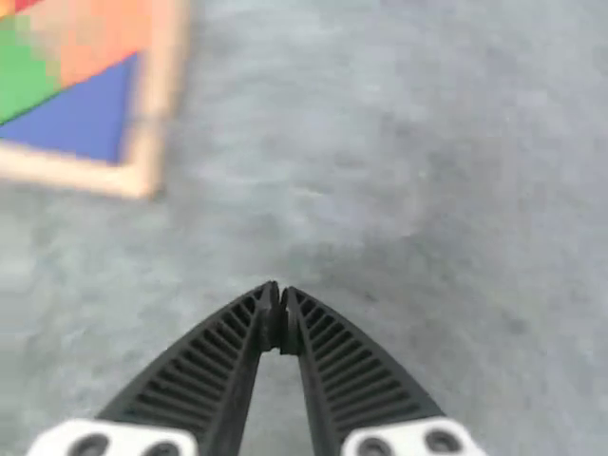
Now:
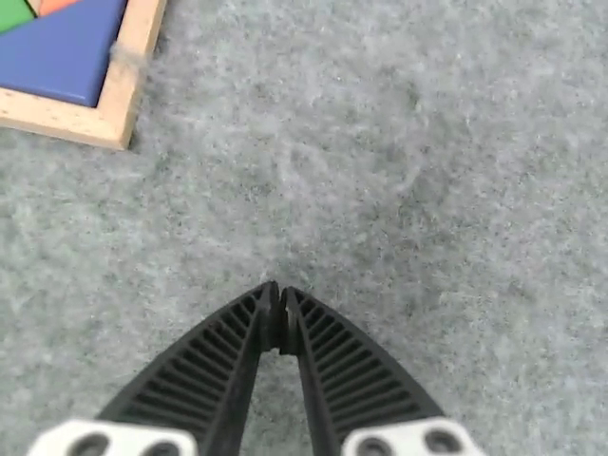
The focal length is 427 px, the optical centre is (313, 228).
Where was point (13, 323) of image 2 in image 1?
[62, 357]
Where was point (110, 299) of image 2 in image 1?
[143, 335]
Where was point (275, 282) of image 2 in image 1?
on the gripper
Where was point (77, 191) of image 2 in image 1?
[112, 240]
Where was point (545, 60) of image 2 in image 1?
[542, 93]
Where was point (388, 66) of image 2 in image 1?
[388, 110]
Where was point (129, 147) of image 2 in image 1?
[156, 198]
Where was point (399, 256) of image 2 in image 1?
[399, 288]
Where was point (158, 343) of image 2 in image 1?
hidden
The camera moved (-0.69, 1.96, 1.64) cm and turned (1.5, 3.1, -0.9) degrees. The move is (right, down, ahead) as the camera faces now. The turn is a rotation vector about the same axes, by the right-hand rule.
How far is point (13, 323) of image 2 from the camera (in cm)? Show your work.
Same point in image 1: (62, 357)
Lens distortion: small
With the camera's turn undone = (62, 357) rotated by (-1.5, -3.1, 0.9) degrees = (25, 370)
Shift in y = 370 - 323 = 47 px
Pixels from centre = 370 - 228 = 142 px
Depth = (focal length * move down - pixels from centre * move ahead) / shift = (427 * 1.96 - 142 * 1.64) / 47 = (836.92 - 232.88) / 47 = 604.04 / 47 = 12.9 cm
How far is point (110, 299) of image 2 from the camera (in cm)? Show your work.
Same point in image 1: (143, 335)
Lens distortion: small
With the camera's turn undone = (143, 335) rotated by (-1.5, -3.1, 0.9) degrees = (112, 347)
Shift in y = 347 - 299 = 48 px
Pixels from centre = 347 - 228 = 119 px
Depth = (focal length * move down - pixels from centre * move ahead) / shift = (427 * 1.96 - 119 * 1.64) / 48 = (836.92 - 195.16) / 48 = 641.76 / 48 = 13.4 cm
